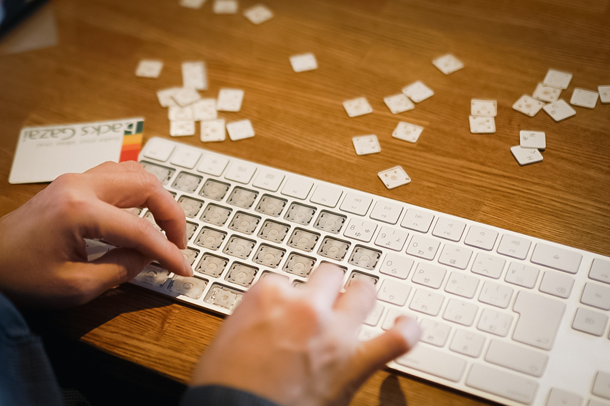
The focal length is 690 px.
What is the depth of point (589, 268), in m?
0.413
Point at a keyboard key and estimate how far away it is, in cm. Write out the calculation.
Location: (434, 362)
Edges: (399, 357), (464, 370)
Span in the image = √((464 - 399)² + (370 - 357)²) = 66 px
True span ≈ 3.8 cm
Depth = focal length · true span / span in the image = 690 · 3.8 / 66 = 39.7 cm
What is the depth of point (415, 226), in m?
0.444
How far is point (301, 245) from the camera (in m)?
0.446
